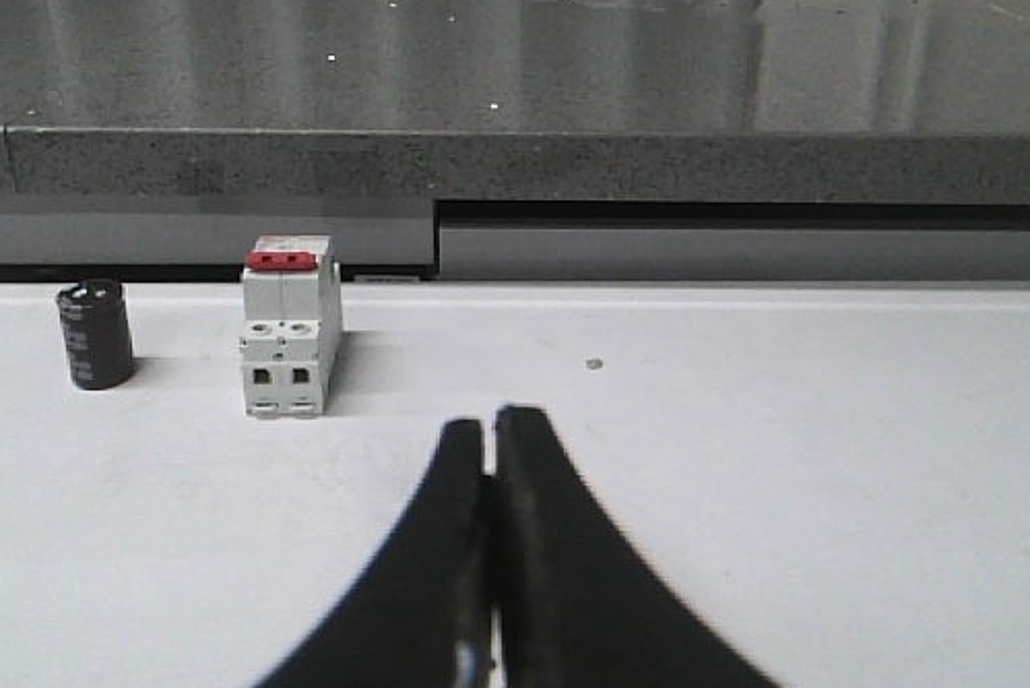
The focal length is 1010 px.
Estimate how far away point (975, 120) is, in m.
0.563
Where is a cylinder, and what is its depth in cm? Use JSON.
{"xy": [95, 333], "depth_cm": 48.1}
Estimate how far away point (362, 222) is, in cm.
57.7
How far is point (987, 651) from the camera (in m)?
0.346
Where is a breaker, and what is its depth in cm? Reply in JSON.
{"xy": [287, 325], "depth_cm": 46.3}
